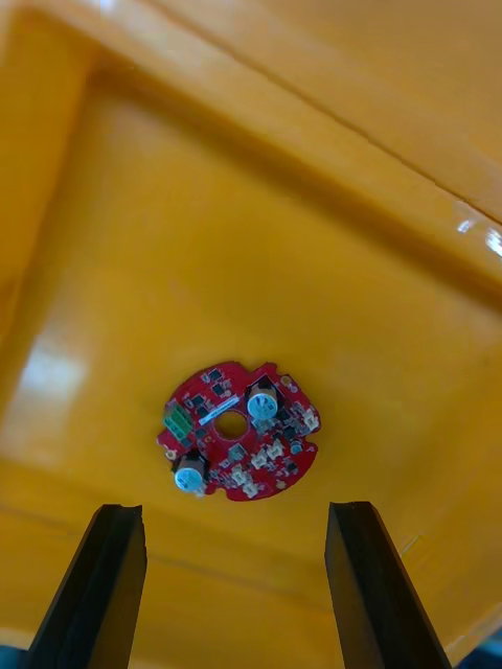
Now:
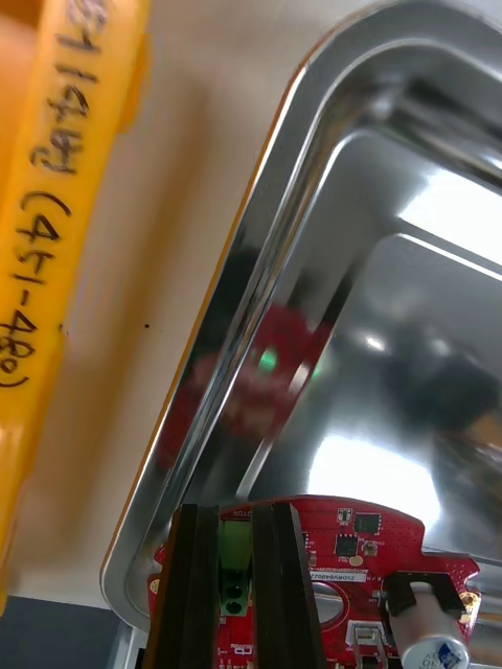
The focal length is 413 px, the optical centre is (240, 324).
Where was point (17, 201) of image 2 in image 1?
out of view
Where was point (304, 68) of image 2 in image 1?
out of view
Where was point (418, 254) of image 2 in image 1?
out of view
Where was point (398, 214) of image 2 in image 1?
out of view
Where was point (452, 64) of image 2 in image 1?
out of view
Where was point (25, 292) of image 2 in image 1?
out of view
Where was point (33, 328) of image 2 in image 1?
out of view
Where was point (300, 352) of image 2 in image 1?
out of view
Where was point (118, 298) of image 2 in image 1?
out of view
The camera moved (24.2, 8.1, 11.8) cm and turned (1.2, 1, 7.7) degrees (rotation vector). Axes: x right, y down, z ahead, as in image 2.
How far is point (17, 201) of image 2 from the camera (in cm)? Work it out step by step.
Same point in image 1: out of view, so can't triangulate
Depth by eye ≈ 7.7 cm
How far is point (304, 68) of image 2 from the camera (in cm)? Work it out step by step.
Same point in image 1: out of view, so can't triangulate
Depth by eye ≈ 10.6 cm
